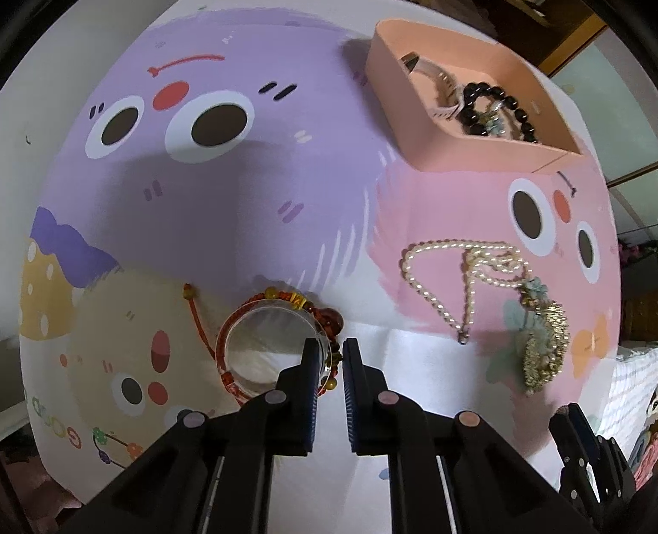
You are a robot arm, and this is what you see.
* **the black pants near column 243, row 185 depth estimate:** Can't see any black pants.
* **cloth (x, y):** column 250, row 196
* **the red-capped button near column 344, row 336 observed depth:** Not in view.
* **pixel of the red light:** Not visible.
